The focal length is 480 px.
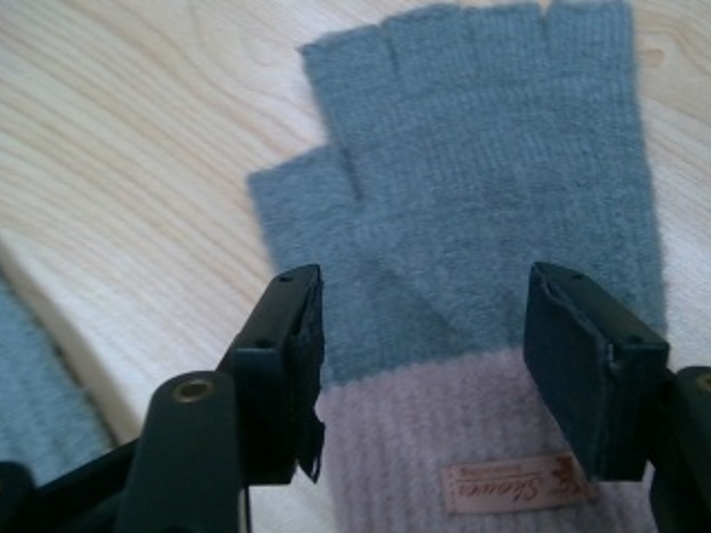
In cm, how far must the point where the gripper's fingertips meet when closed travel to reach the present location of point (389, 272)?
2.0

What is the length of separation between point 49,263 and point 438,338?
12.3 cm

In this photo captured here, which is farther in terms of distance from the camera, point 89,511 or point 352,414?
point 352,414

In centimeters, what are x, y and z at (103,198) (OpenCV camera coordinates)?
(-8.0, -2.2, 15.8)

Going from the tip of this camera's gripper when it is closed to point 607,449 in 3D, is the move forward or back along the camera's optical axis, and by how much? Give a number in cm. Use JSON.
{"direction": "back", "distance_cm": 4.3}

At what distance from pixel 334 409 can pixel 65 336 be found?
0.086m

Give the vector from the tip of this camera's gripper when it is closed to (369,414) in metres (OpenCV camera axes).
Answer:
(-0.011, 0.033, 0.018)

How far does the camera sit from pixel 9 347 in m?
0.143

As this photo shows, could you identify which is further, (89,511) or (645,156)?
(645,156)

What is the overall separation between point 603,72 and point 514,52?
0.026m

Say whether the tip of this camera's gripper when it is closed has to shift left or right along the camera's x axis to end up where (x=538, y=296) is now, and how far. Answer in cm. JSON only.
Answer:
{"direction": "right", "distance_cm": 2.0}

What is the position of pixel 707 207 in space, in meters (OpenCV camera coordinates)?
(0.096, -0.016, 0.125)

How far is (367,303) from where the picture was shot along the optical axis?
13.2 cm

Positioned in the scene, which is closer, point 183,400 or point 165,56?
point 183,400

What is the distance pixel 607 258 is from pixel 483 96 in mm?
56

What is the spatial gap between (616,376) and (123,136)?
159 mm

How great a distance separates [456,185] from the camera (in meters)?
0.131

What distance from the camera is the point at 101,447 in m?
0.131

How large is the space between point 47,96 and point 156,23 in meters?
0.045

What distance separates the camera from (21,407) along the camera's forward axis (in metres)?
0.138

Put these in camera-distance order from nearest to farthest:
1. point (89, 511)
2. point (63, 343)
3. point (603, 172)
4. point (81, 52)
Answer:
point (89, 511), point (603, 172), point (63, 343), point (81, 52)

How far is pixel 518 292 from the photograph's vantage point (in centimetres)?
12.6

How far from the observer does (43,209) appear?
0.161 metres

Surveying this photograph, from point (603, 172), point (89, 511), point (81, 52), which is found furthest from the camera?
point (81, 52)

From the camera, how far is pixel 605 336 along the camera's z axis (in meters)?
0.067

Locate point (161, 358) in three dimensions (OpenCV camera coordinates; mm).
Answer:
(-56, 27, 143)

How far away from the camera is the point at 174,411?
6.2cm
